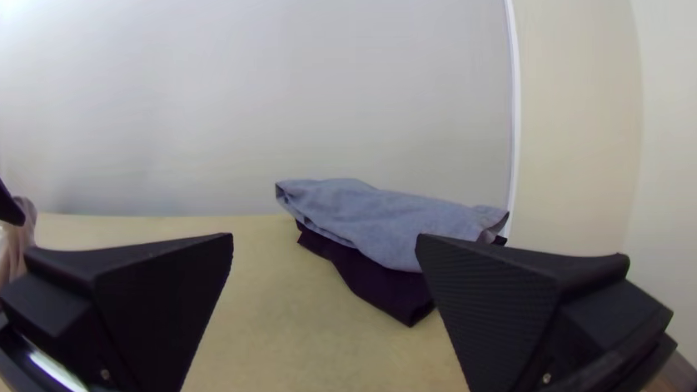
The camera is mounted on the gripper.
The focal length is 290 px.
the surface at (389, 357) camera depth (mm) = 223
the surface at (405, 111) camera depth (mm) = 626
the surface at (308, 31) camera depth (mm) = 545
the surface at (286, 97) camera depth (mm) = 584
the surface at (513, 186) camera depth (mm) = 720
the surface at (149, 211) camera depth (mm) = 610
